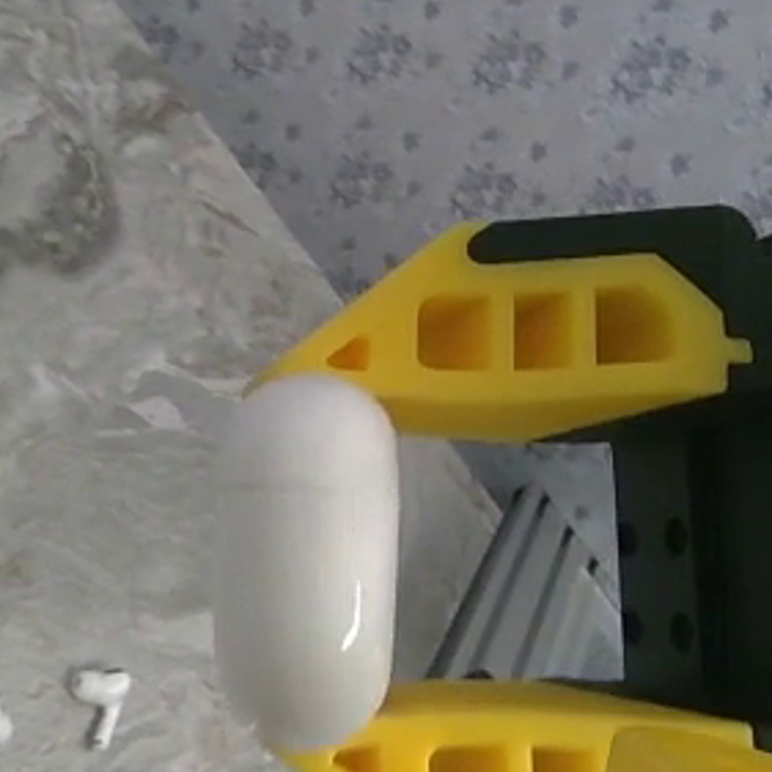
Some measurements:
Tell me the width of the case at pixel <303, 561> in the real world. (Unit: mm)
21 mm
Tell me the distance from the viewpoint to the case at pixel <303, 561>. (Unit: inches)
4.6 in
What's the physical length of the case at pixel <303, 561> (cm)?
4.4 cm
